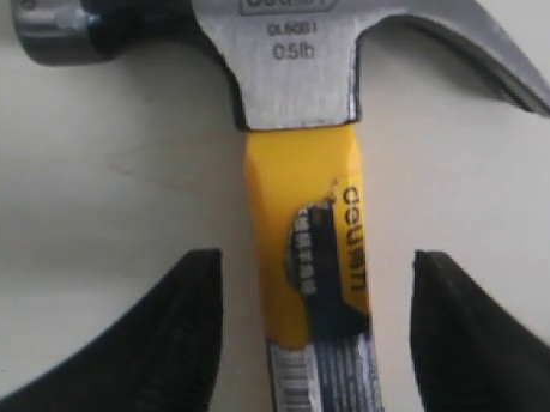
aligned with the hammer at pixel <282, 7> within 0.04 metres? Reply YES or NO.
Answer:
NO.
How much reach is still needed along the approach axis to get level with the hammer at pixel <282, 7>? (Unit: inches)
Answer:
0.6 inches forward.
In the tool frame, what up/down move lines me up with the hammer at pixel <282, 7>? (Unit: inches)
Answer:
2.2 inches up.
